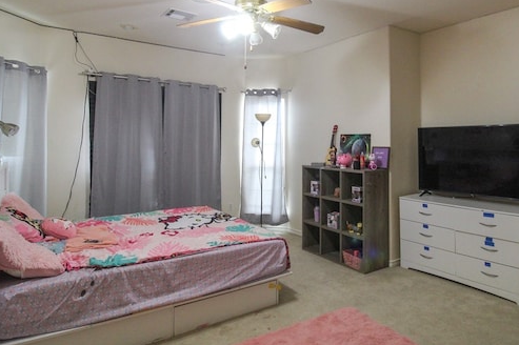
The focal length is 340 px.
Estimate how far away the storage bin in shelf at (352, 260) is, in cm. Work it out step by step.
Edges: (356, 249), (356, 270)
Physical size ≈ 22.7 cm
Size in pixels = 270 - 249 = 21 px
Distance from the camera = focal length · physical size / size in pixels = 340 · 22.7 / 21 = 367.5 cm
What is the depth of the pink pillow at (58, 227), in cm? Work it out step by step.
Edges: (40, 227), (76, 230)
Physical size ≈ 29.5 cm
Size in pixels = √((76 - 40)² + (230 - 227)²) = 36 px
Distance from the camera = focal length · physical size / size in pixels = 340 · 29.5 / 36 = 278.6 cm
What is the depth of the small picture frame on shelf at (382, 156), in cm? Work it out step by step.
Edges: (381, 146), (381, 168)
Physical size ≈ 24.6 cm
Size in pixels = 168 - 146 = 22 px
Distance from the camera = focal length · physical size / size in pixels = 340 · 24.6 / 22 = 380.2 cm
